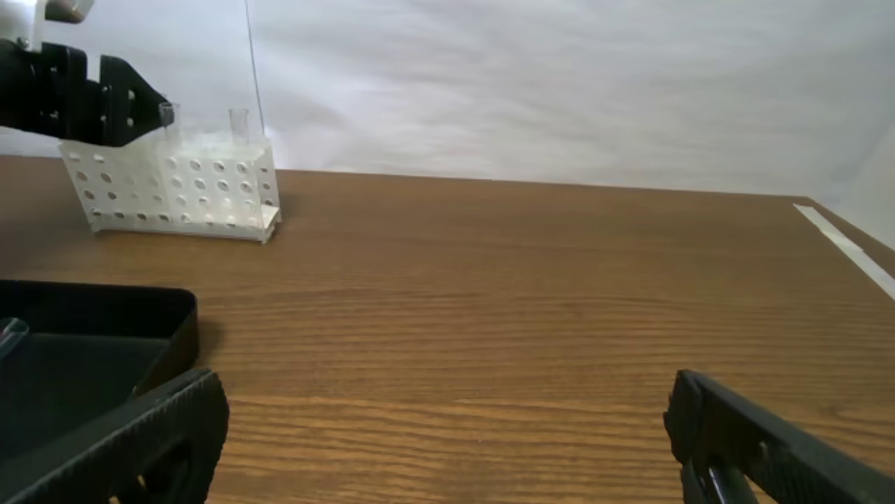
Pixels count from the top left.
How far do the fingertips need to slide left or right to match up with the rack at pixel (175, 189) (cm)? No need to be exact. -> left 28
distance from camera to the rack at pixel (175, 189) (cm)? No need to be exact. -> 44
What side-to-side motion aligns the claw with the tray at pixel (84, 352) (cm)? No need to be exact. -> left 27
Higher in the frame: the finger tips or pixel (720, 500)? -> The finger tips
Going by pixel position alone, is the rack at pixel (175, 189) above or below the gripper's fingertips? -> Above
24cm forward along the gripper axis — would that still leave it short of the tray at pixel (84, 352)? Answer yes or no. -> No
